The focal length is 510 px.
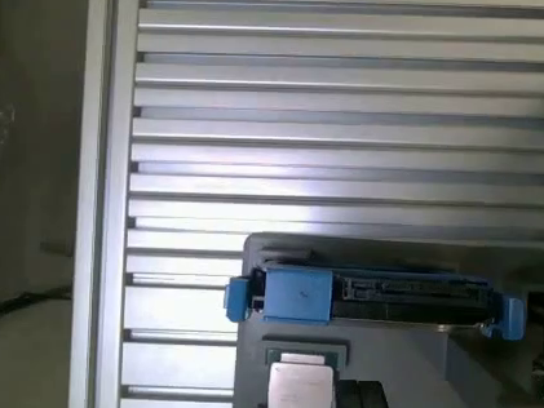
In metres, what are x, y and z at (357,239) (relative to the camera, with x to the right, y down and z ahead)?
(0.059, 0.025, 0.348)

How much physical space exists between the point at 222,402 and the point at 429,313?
21.3cm

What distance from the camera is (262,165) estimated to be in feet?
1.19

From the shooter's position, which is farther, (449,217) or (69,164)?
(69,164)

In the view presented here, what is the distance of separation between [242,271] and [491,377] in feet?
0.58

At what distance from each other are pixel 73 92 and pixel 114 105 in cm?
99.1

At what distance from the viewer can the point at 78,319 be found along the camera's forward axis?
0.37 meters

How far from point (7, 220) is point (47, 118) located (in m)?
0.27

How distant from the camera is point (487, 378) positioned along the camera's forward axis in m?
0.24

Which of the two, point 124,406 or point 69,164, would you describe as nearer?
point 124,406

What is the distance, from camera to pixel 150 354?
14.43 inches

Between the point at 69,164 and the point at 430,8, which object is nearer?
the point at 430,8

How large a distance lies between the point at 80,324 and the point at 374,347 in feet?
0.68

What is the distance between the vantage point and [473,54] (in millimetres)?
348

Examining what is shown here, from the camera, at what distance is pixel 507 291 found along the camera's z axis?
1.093 feet

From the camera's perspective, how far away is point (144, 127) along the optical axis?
375 mm

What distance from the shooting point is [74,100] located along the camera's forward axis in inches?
50.18

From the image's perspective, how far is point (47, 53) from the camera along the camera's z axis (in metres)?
1.29

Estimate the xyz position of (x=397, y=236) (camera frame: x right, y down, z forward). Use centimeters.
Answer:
(8.8, 2.3, 35.0)

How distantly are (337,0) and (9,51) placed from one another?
119.7 centimetres

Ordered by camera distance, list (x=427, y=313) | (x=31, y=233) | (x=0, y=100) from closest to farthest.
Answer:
(x=427, y=313)
(x=0, y=100)
(x=31, y=233)

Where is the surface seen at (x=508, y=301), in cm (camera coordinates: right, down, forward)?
(9.1, 3.8, 18.7)

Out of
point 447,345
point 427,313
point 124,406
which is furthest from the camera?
point 124,406
